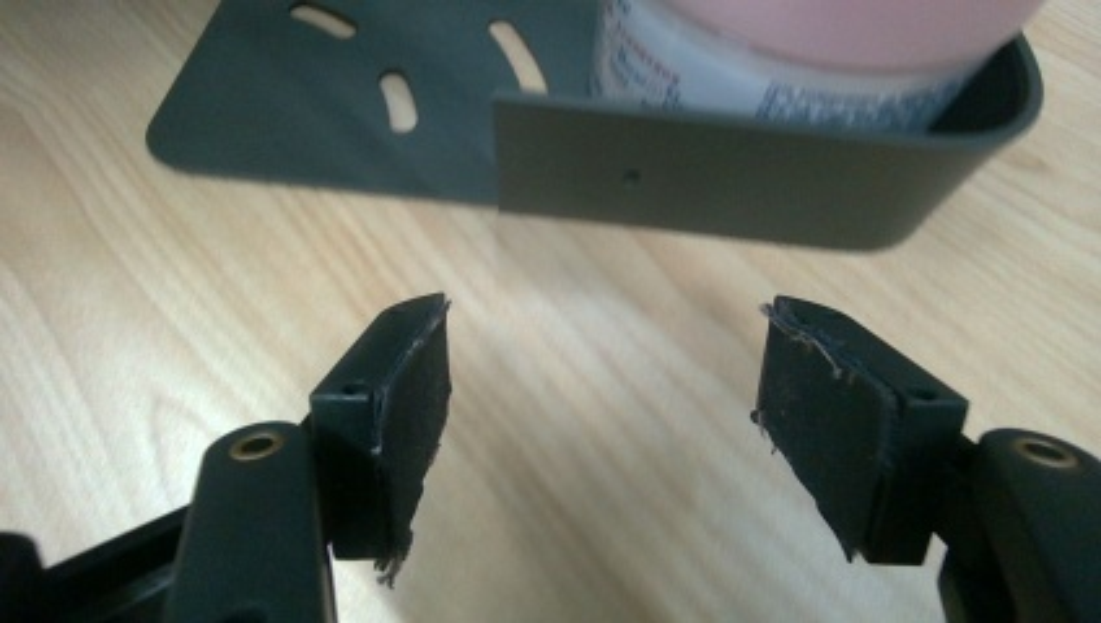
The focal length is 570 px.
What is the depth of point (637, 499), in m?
0.120
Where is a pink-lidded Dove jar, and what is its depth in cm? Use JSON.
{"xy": [842, 63], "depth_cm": 10.7}
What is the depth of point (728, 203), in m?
0.140
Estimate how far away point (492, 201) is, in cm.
15.1
